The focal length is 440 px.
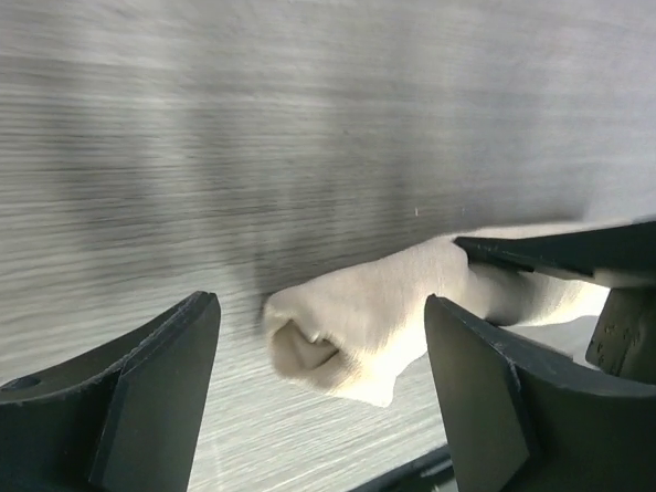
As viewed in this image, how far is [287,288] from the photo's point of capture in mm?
194

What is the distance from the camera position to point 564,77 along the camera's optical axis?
24.9 centimetres

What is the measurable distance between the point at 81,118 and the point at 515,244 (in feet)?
0.592

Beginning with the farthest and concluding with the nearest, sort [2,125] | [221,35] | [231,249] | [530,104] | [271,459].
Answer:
[530,104] → [271,459] → [231,249] → [221,35] → [2,125]

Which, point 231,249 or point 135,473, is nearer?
point 135,473

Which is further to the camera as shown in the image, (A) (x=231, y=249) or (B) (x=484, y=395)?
(A) (x=231, y=249)

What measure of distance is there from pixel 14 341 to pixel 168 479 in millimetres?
83

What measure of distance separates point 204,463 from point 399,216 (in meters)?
0.150

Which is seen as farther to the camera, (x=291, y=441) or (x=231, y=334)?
(x=291, y=441)

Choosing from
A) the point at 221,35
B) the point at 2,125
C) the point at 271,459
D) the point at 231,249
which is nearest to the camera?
the point at 2,125

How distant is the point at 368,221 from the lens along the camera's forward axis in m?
0.206

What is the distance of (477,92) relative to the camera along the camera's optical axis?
0.714ft

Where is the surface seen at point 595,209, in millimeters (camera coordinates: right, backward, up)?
(194, -311, 26)

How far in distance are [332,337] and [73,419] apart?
0.107 meters

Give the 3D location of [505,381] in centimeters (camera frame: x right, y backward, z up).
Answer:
(3.4, -8.3, -2.6)

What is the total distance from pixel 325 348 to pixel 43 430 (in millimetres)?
118

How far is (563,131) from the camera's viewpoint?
0.865 ft

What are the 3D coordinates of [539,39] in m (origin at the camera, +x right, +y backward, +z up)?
(0.112, -0.229, 0.110)

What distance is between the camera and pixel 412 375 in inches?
10.24

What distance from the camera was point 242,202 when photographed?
0.562 feet

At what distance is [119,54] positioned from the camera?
136 mm

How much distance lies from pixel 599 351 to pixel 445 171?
111 mm

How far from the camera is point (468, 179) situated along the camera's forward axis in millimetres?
233
